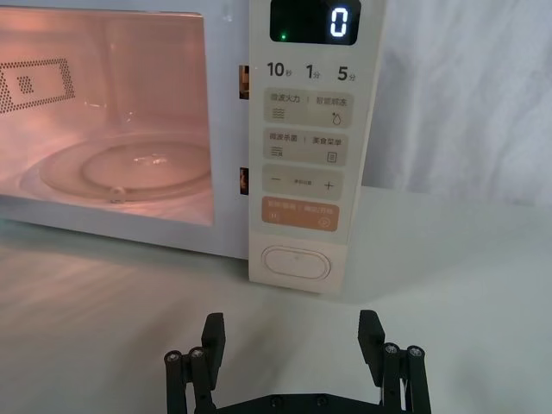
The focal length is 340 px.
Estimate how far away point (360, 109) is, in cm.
21.7
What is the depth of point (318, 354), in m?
0.254
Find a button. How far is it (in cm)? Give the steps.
Position in the image: (295, 263)
Endpoints: (262, 257), (330, 268)
Apparent span = √((330 - 262)² + (268 - 257)²) = 69 px
Real span ≈ 5.7 cm
Depth = focal length × real span / apparent span = 340 × 5.7 / 69 = 28.1 cm
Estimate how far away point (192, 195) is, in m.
0.371
